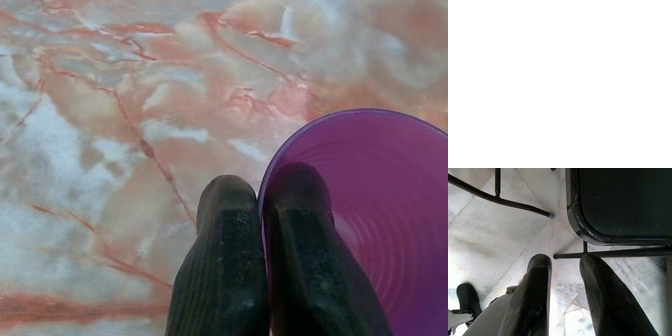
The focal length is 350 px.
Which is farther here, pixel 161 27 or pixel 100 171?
pixel 161 27

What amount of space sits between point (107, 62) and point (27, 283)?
0.425 feet

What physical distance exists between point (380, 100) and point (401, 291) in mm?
130

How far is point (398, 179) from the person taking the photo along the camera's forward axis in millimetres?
115

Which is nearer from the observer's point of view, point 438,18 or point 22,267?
point 22,267

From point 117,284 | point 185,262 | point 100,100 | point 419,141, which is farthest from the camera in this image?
point 100,100

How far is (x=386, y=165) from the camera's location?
0.376 ft

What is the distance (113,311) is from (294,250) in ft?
0.384

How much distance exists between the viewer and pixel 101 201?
6.85 inches

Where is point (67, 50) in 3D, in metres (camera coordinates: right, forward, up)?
(-0.095, 0.217, 0.072)

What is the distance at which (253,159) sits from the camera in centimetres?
18.9

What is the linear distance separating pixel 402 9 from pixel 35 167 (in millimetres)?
260

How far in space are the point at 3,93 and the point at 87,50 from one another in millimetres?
53

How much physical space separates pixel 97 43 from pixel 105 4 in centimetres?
3.5

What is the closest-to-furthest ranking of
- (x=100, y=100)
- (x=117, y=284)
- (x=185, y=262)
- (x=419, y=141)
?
(x=185, y=262), (x=419, y=141), (x=117, y=284), (x=100, y=100)

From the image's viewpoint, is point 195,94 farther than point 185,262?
Yes

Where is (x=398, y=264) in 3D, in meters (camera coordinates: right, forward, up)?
(0.062, 0.122, -0.034)

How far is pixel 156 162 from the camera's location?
7.30 inches

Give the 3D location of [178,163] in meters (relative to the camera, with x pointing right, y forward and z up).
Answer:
(-0.024, 0.185, 0.002)

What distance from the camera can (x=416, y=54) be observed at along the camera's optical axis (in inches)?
9.04

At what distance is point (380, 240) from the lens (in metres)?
0.131

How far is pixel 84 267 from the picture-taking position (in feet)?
0.522

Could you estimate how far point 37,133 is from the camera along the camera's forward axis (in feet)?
0.623
